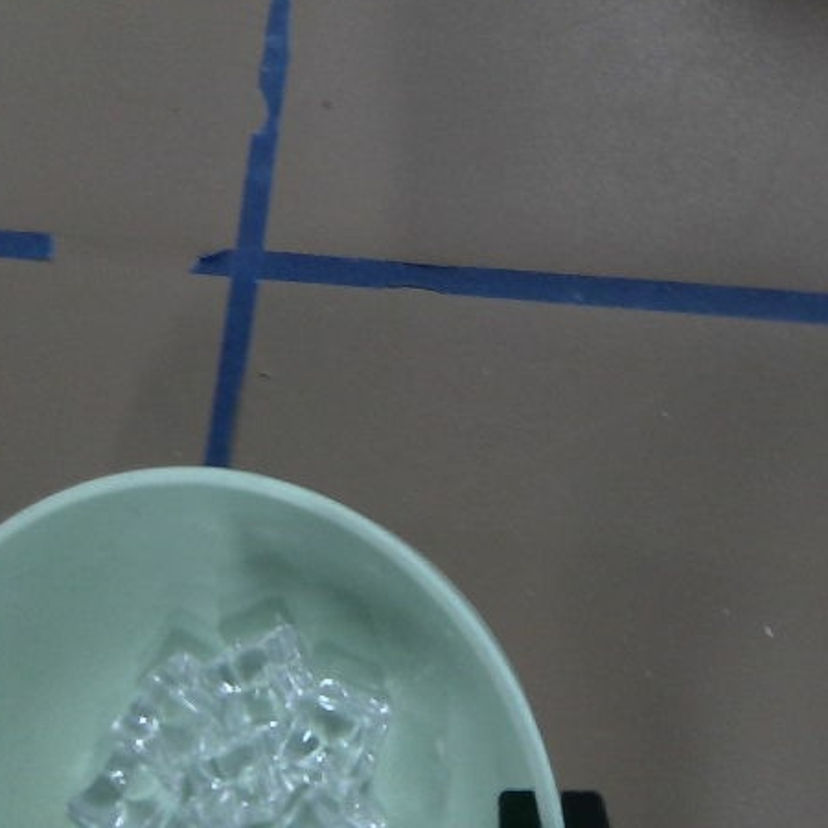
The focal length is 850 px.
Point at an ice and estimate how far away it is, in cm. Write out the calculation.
Position in the image: (238, 740)
Edges: (113, 726), (385, 726)
Apparent size = 385 - 113 = 272 px
Actual size ≈ 6.5 cm
Distance = focal length × actual size / apparent size = 850 × 6.5 / 272 = 20.3 cm
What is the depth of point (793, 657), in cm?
25.7
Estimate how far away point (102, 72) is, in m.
0.302
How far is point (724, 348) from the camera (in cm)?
26.8
